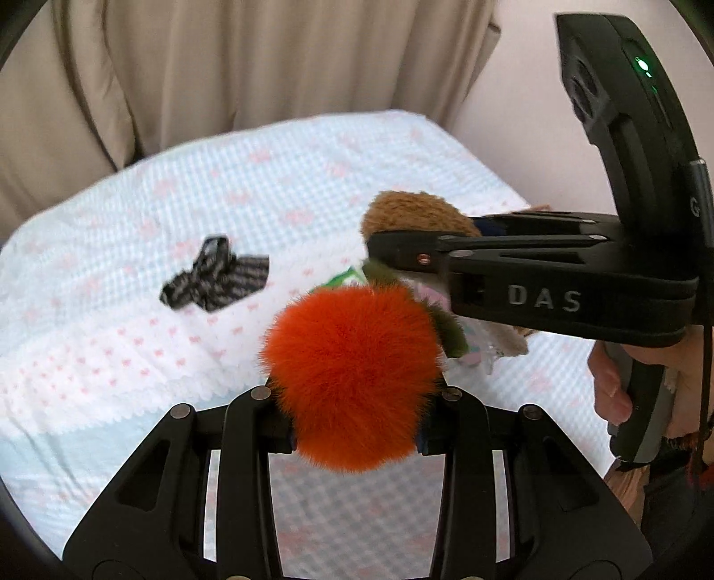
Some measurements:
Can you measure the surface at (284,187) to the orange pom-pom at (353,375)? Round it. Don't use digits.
forty-five centimetres
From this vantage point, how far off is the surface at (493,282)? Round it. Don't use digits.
seven centimetres
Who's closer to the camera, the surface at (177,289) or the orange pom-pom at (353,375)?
the orange pom-pom at (353,375)
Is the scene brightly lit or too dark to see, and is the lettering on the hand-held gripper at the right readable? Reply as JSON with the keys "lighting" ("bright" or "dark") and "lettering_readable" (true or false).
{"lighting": "bright", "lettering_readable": true}
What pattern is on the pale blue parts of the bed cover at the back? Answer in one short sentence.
The pale blue parts have a small checked pattern with faint pink motifs.
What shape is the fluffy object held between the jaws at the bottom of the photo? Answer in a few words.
Round, like a ball.
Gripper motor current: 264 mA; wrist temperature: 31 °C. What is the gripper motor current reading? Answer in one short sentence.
The gripper motor current is 264 mA.
